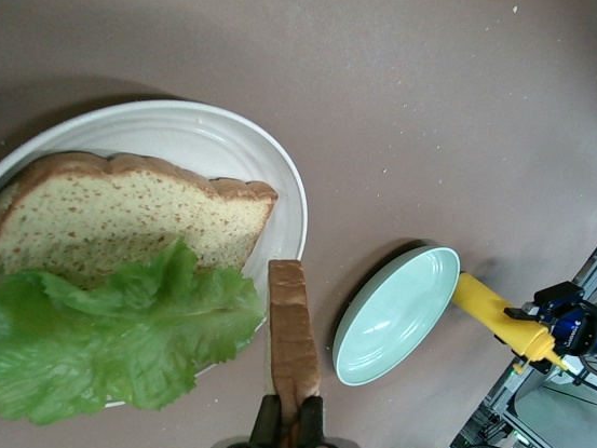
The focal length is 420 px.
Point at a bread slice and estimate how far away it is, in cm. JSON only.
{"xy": [78, 214], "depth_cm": 19.6}
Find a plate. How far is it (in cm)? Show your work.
Pixel: (396, 308)
Opposite edges: (336, 370), (454, 252)
Size in the image = sqrt((454 - 336)^2 + (370 - 252)^2) = 167 px
Real size: about 19.7 cm
Distance = focal length * real size / size in the image = 420 * 19.7 / 167 = 49.5 cm
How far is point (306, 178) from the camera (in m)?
0.31
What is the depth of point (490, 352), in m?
1.08
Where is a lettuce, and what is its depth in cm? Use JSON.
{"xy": [58, 349], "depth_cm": 20.0}
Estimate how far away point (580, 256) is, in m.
1.15
